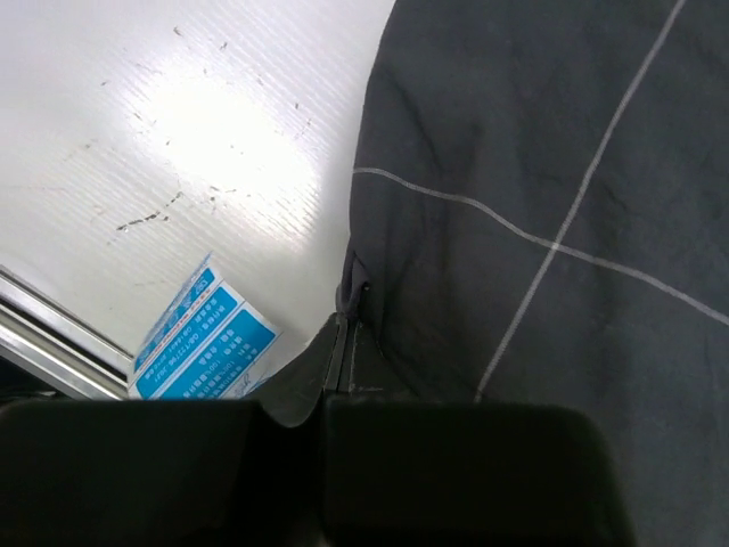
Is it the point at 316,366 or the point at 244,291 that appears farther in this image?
the point at 244,291

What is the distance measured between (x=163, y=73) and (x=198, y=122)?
32mm

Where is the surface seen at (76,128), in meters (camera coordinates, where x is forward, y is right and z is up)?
(0.240, -0.156, 0.081)

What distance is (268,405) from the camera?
7.6 cm

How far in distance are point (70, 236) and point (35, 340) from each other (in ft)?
0.20

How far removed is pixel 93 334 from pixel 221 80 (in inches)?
6.28

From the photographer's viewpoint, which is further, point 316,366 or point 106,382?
point 106,382

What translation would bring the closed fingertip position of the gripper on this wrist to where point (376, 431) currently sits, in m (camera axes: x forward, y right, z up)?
(-0.117, 0.007, 0.005)

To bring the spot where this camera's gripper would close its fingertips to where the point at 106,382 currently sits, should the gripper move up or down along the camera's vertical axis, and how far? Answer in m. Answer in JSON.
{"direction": "down", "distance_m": 0.042}

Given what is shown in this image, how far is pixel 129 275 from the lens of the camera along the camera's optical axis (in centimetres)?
24.9

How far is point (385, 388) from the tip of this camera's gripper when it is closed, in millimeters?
64

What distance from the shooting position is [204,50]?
0.815 ft

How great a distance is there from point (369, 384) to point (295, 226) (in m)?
0.19

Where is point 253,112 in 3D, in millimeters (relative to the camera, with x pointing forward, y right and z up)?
(255, -64, 95)

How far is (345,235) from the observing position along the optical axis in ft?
0.88

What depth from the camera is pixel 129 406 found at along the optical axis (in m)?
0.03

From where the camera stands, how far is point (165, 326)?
0.808ft

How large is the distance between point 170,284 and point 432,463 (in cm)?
24.9

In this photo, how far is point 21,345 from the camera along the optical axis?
0.780 feet

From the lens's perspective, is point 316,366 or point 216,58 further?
point 216,58

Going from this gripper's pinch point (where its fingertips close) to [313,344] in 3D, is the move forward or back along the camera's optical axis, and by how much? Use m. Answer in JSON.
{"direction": "back", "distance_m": 0.034}

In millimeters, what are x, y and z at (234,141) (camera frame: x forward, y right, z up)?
(254, -74, 77)

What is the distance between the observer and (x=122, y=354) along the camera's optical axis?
0.25 metres

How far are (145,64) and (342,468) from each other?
276 mm

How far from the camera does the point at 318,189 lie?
0.864 feet
